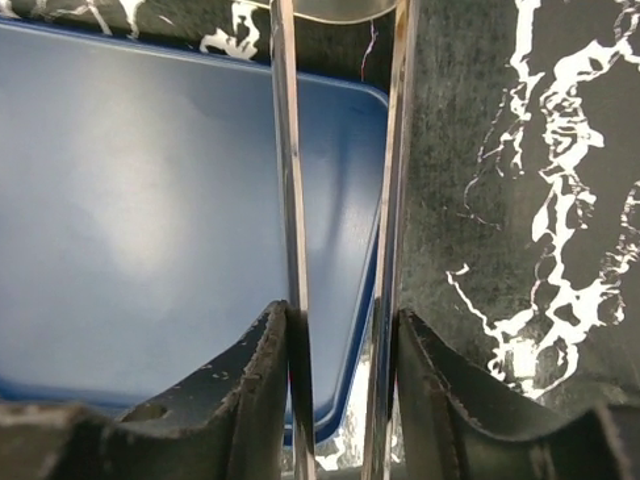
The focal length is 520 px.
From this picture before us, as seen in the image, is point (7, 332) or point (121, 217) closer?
point (121, 217)

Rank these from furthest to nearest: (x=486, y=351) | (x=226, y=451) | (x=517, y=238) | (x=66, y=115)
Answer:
(x=486, y=351) → (x=517, y=238) → (x=66, y=115) → (x=226, y=451)

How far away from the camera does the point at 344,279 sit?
0.779 feet

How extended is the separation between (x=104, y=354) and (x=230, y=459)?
20.4cm

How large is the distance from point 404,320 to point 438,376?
0.130 ft

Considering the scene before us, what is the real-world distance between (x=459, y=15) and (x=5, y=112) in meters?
0.176

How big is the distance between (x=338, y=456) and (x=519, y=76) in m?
0.217

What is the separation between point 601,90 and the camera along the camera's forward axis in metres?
0.202

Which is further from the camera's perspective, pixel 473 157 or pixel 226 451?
pixel 473 157

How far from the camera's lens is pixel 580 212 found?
0.737ft

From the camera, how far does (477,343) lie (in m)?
0.255

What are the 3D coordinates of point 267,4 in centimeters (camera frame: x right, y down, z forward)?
(-1.8, -8.2, 18.1)

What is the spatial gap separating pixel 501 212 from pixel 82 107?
177mm

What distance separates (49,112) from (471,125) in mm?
166

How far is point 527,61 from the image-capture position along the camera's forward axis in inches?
7.76

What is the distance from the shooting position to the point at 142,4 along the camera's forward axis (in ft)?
0.617

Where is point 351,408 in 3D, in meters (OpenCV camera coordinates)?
(0.017, 0.090, 0.271)

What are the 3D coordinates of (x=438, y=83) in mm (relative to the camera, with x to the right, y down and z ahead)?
(47, -61, 201)

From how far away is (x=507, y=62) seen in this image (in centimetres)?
19.7

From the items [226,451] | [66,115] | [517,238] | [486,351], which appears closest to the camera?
[226,451]

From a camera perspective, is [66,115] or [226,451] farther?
[66,115]

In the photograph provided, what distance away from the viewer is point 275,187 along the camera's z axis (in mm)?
218

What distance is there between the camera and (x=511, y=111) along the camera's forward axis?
20.5 cm
